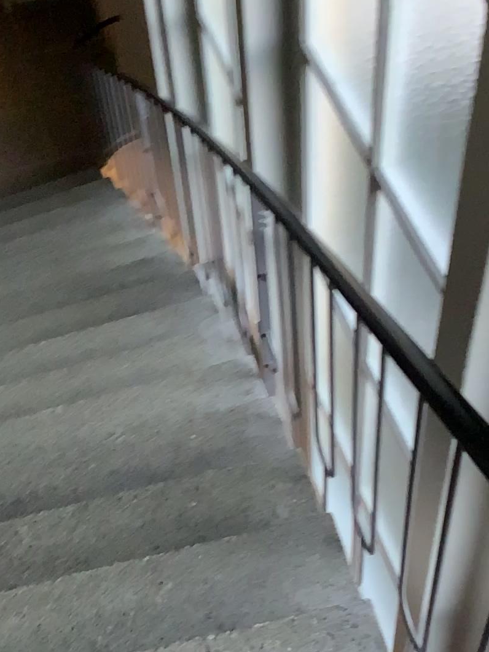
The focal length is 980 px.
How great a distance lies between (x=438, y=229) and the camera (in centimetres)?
255

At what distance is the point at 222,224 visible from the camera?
3.91 metres

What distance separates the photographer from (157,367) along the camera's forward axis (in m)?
3.59

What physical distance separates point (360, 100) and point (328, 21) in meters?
0.31

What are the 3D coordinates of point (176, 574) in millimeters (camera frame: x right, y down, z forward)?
(-172, 627, 2441)

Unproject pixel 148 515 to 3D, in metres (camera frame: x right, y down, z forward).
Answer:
(-0.27, 0.53, 2.70)

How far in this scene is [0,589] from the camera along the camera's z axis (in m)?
2.52

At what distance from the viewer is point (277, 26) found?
3197 mm

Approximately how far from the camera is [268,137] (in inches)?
142

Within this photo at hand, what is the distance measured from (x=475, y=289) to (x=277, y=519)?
40.6 inches

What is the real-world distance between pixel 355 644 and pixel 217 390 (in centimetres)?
137

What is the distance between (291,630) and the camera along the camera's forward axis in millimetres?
2161

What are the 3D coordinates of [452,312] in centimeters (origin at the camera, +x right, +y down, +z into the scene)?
(39, -2, 185)

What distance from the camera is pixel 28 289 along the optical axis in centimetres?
464

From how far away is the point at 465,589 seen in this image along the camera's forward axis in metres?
2.55
